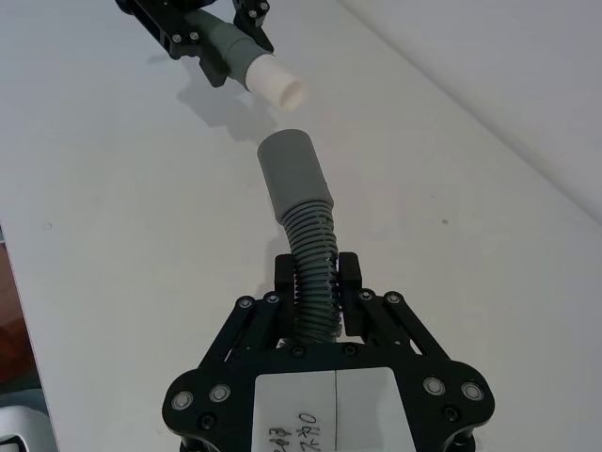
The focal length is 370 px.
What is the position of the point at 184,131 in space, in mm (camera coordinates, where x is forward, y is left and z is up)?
(341, 109, 88)

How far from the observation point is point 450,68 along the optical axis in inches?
17.10

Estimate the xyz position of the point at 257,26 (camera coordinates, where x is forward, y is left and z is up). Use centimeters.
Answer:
(22.5, 2.8, 12.2)

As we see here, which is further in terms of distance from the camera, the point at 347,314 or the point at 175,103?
the point at 175,103

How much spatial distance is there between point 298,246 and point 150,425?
0.144m

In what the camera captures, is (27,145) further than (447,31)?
No

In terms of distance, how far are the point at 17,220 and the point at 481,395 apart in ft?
1.051

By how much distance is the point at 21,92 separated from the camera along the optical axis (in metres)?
0.348

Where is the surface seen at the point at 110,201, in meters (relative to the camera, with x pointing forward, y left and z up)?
(0.292, 0.153, 0.019)

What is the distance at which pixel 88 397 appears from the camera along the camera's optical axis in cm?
21.6

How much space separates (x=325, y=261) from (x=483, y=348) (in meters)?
0.168

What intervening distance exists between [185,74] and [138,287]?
238mm

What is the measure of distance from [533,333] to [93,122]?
407mm

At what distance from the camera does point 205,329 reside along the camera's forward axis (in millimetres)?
245

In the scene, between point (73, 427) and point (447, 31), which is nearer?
point (73, 427)

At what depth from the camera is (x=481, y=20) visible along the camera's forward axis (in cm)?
38.5

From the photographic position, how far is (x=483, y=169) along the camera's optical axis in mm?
356

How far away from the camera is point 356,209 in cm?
31.3

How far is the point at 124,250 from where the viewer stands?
270 mm

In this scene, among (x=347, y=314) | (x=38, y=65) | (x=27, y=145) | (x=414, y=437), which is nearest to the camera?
(x=414, y=437)

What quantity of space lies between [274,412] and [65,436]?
17.8 centimetres

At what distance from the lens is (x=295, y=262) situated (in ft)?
0.537

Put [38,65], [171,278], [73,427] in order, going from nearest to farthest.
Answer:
[73,427] < [171,278] < [38,65]
